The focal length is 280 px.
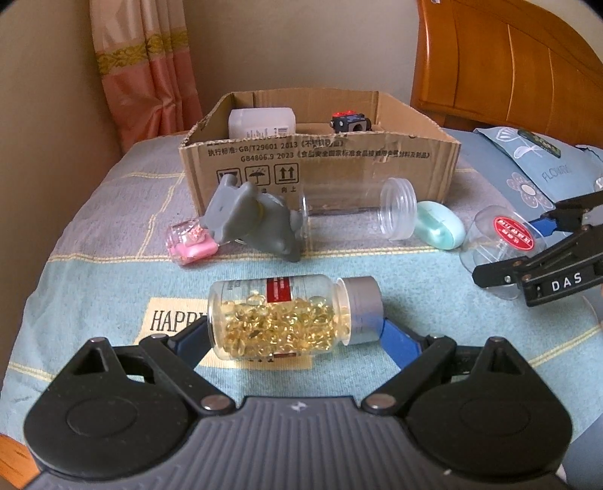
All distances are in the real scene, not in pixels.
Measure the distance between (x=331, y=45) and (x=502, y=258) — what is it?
34.74 inches

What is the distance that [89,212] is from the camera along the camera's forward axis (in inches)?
10.57

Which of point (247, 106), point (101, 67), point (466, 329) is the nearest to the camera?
point (466, 329)

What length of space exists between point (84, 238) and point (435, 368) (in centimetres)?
31.7

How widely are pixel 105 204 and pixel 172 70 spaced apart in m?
0.488

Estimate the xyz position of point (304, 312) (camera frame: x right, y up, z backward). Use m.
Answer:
(0.003, -0.028, -0.133)

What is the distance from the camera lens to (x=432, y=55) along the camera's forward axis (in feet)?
1.959

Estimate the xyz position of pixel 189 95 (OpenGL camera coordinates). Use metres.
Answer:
(-0.298, 0.430, -0.635)

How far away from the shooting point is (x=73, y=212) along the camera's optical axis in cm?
47.0

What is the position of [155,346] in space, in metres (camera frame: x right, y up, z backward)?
(-0.049, -0.032, -0.084)

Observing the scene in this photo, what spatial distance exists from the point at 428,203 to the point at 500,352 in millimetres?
197

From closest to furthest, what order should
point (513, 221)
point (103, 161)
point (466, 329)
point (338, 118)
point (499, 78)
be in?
point (466, 329) → point (513, 221) → point (338, 118) → point (103, 161) → point (499, 78)

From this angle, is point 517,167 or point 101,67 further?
point 517,167

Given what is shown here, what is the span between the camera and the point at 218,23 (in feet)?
2.122

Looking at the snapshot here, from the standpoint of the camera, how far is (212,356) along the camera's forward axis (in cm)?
16.0

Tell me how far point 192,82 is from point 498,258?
2.588 ft

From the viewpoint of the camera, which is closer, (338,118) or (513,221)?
(513,221)

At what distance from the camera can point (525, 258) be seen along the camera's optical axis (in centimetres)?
14.3

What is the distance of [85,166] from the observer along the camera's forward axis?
497mm

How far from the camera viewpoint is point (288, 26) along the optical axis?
67.8 centimetres

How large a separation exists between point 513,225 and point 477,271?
0.206ft

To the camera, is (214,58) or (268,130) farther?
(214,58)

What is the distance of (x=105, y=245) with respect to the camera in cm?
23.1
